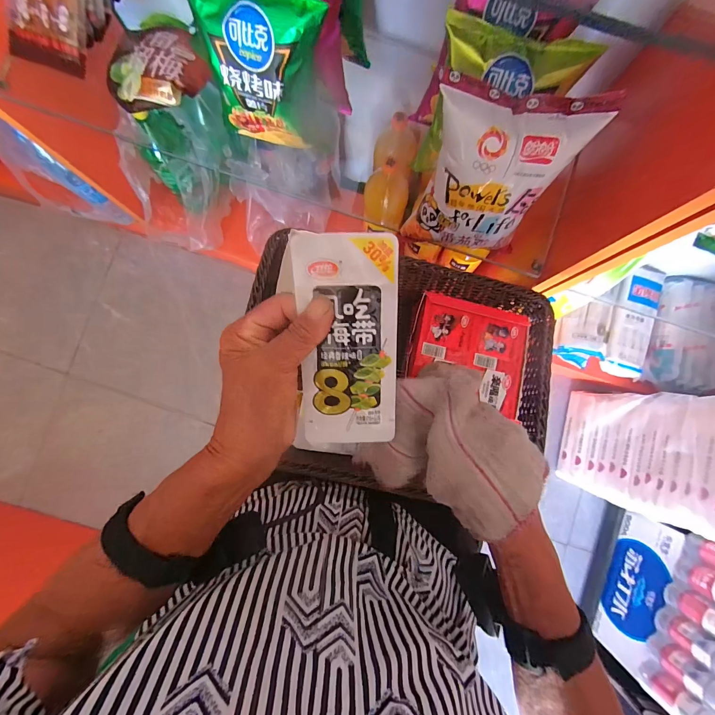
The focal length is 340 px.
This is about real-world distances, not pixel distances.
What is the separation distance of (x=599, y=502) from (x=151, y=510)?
1.118 m

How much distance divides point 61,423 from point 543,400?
1252 millimetres

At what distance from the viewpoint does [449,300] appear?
44.8 cm

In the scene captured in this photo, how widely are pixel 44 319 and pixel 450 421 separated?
1324 millimetres

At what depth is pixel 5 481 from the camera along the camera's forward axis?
44.47 inches

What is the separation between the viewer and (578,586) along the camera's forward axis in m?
0.923

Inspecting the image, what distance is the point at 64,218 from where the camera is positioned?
1.013 meters

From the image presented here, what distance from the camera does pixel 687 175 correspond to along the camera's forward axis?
1.050 feet

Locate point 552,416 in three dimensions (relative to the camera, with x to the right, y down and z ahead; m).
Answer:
(0.585, 0.177, 1.032)

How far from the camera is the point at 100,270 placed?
107.7 centimetres

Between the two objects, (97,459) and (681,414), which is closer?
(681,414)

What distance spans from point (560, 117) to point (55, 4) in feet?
2.277

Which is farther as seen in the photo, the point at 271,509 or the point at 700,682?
the point at 700,682

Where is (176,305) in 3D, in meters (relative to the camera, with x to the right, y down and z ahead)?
(-0.549, -0.158, 1.044)

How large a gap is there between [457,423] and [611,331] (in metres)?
0.833

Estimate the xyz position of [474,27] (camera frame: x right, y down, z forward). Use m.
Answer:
(0.118, -0.334, 0.348)

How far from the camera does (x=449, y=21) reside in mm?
346

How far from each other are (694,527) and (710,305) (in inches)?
19.65

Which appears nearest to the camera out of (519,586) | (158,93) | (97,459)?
(519,586)

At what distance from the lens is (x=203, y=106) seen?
712 millimetres

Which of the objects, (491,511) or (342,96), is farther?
(342,96)

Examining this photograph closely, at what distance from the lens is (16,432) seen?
111.5 centimetres

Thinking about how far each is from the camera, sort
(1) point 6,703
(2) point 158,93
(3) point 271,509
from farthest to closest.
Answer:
1. (2) point 158,93
2. (3) point 271,509
3. (1) point 6,703
